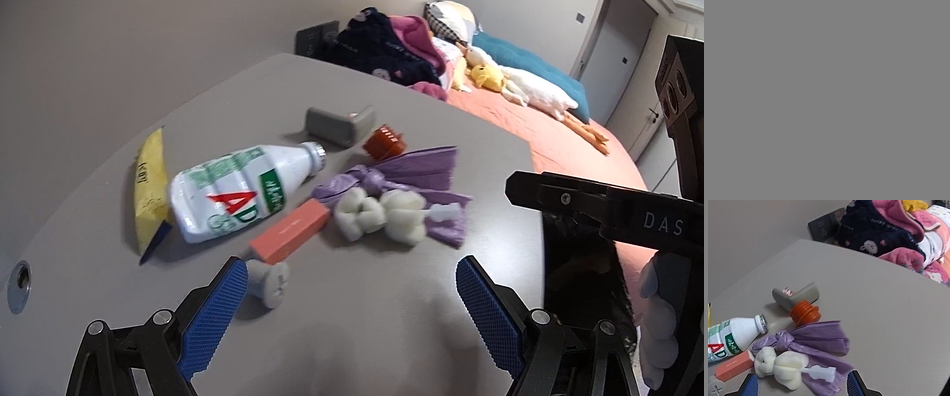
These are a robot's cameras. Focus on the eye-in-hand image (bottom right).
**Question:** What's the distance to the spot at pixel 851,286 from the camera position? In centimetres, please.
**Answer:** 33.0 centimetres from the camera.

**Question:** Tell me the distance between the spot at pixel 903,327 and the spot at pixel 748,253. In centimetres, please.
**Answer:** About 41.4 centimetres, straight-line.

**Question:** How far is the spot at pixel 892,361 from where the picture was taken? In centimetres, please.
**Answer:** Approximately 20.9 centimetres.

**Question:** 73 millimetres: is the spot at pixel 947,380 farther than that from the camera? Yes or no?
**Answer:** Yes

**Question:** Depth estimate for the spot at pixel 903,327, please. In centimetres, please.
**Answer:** The spot at pixel 903,327 sits about 24.4 centimetres away.

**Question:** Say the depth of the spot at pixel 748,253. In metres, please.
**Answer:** The spot at pixel 748,253 sits about 0.446 metres away.

